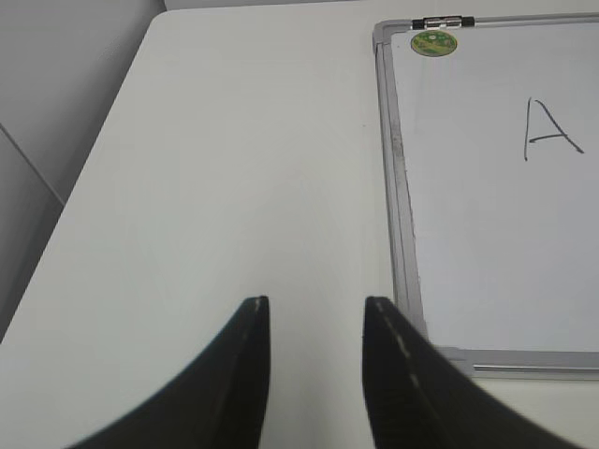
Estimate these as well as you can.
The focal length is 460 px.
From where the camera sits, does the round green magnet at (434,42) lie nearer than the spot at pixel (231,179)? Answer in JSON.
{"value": false}
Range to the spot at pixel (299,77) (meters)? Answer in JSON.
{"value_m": 0.562}
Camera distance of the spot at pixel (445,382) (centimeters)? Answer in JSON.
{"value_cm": 7.9}
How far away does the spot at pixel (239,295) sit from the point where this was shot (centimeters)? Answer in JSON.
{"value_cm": 38.4}
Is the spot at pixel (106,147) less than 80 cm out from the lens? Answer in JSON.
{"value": true}
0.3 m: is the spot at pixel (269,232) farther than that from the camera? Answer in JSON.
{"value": true}
